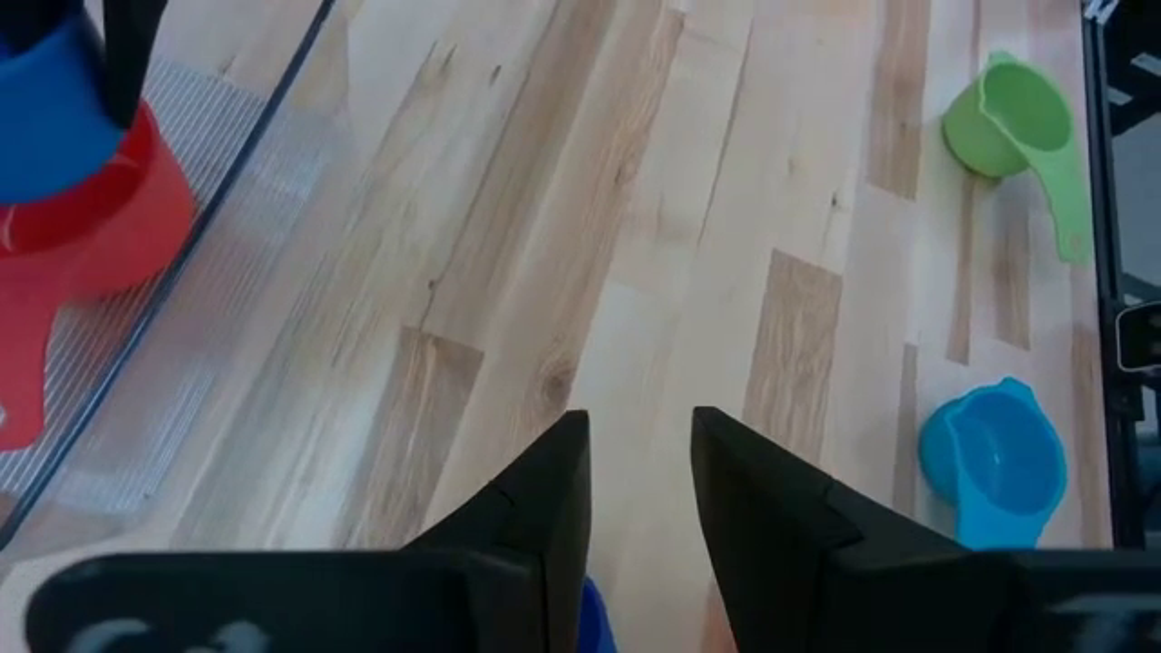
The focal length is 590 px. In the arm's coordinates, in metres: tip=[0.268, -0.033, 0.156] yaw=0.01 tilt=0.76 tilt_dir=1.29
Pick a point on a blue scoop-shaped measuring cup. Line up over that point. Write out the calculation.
Blue scoop-shaped measuring cup: pixel (989, 441)
Going straight down, the gripper lands at: (512, 507)
Gap right in the picture ≈ 0.260 m
Gap up in the picture ≈ 0.038 m
Picture right, in the arm's axes = (cos(yaw), sin(yaw)) = (cos(0.01), sin(0.01)) = (1.000, 0.010)
Picture up, in the arm's axes = (-sin(yaw), cos(yaw)) = (-0.010, 1.000)
Move = gap right × picture right + gap up × picture up = 0.260 × (1.000, 0.010) + 0.038 × (-0.010, 1.000) = (0.260, 0.041) m
New position = tip + move = (0.268, -0.033) + (0.260, 0.041) = (0.528, 0.008) m
Distance to move = √(0.260² + 0.041²) = 0.263 m
Lined up already (within 0.02 m)? 0.263 ≥ 0.02, so no
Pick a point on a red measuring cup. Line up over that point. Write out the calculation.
Red measuring cup: pixel (91, 238)
Going straight down, the gripper lands at: (512, 507)
Gap right in the picture ≈ -0.158 m
Gap up in the picture ≈ 0.083 m
Picture right, in the arm's axes = (cos(yaw), sin(yaw)) = (cos(0.01), sin(0.01)) = (1.000, 0.010)
Picture up, in the arm's axes = (-sin(yaw), cos(yaw)) = (-0.010, 1.000)
Move = gap right × picture right + gap up × picture up = -0.158 × (1.000, 0.010) + 0.083 × (-0.010, 1.000) = (-0.159, 0.081) m
New position = tip + move = (0.268, -0.033) + (-0.159, 0.081) = (0.109, 0.048) m
Distance to move = √((-0.159)² + 0.081²) = 0.178 m
Lined up already (within 0.02 m)? 0.178 ≥ 0.02, so no
